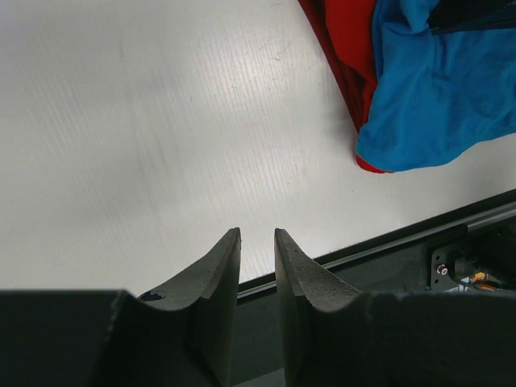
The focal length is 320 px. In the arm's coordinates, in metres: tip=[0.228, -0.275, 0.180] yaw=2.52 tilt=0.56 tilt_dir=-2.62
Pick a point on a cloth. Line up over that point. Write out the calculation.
Cloth: pixel (355, 74)
Where the gripper would land: (214, 153)
Offset right in the image ≈ 0.136 m
Offset up in the image ≈ 0.070 m
Image right, in the arm's axes = (cos(yaw), sin(yaw)) = (cos(2.52), sin(2.52)) = (-0.813, 0.582)
Image up, in the arm's axes = (-sin(yaw), cos(yaw)) = (-0.582, -0.813)
Move = offset right * image right + offset up * image up = 0.136 * (-0.813, 0.582) + 0.070 * (-0.582, -0.813) = (-0.151, 0.022) m
Target = tip + move = (0.228, -0.275) + (-0.151, 0.022) = (0.077, -0.253) m
Length of the move = sqrt((-0.151)^2 + 0.022^2) = 0.153 m
Lined up before the move (within 0.02 m)? 0.153 >= 0.02, so no
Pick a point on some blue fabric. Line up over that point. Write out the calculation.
Blue fabric: pixel (445, 97)
Where the gripper would land: (214, 153)
Offset right in the image ≈ 0.206 m
Offset up in the image ≈ 0.051 m
Image right, in the arm's axes = (cos(yaw), sin(yaw)) = (cos(2.52), sin(2.52)) = (-0.813, 0.582)
Image up, in the arm's axes = (-sin(yaw), cos(yaw)) = (-0.582, -0.813)
Move = offset right * image right + offset up * image up = 0.206 * (-0.813, 0.582) + 0.051 * (-0.582, -0.813) = (-0.197, 0.078) m
Target = tip + move = (0.228, -0.275) + (-0.197, 0.078) = (0.031, -0.197) m
Length of the move = sqrt((-0.197)^2 + 0.078^2) = 0.212 m
Lined up before the move (within 0.02 m)? 0.212 >= 0.02, so no
